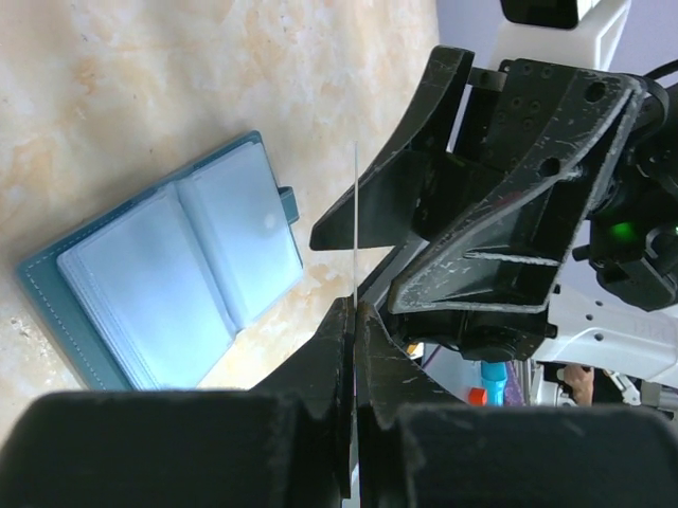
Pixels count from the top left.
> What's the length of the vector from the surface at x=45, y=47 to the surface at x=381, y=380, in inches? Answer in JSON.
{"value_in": 7.6}
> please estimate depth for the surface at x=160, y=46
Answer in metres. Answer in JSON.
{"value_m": 0.231}
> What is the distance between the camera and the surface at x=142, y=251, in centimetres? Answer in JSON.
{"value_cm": 21.3}
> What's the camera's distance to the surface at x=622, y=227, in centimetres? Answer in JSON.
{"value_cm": 27.1}
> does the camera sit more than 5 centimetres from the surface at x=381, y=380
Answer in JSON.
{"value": true}
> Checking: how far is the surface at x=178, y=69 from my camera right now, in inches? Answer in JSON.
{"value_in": 9.5}
